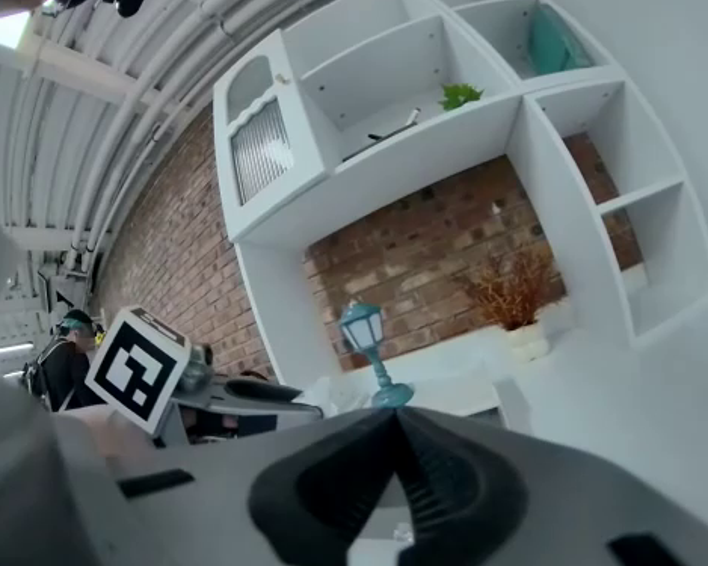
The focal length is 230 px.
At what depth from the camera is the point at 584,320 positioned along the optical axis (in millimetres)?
353

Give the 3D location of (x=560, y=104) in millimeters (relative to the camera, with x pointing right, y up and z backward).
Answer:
(400, 378, -276)

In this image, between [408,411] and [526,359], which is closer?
[408,411]

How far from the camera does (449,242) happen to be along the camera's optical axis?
62.4cm

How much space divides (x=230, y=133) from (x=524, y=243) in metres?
0.884

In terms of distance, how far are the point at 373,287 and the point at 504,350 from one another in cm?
42.7

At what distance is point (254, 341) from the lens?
3.082 ft

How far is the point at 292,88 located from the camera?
0.456 metres

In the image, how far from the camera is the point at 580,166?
16.62 inches

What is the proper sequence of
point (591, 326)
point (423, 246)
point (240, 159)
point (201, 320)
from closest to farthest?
point (591, 326) → point (240, 159) → point (423, 246) → point (201, 320)

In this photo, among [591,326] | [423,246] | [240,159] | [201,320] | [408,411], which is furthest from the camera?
[201,320]

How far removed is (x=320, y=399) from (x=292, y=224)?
453 mm

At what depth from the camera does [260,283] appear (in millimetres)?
558

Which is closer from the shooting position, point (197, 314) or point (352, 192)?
point (352, 192)

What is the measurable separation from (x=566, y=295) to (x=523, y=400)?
0.342m

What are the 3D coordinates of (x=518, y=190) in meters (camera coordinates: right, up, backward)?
(0.472, 0.280, -0.534)

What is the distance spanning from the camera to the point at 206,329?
1.084 metres

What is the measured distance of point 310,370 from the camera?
581 millimetres

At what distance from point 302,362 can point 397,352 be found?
29.6 centimetres

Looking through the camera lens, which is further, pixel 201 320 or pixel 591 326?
pixel 201 320

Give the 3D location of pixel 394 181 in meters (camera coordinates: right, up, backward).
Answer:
(0.093, 0.247, -0.522)

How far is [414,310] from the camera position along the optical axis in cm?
67.0

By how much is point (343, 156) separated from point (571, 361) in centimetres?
72.8
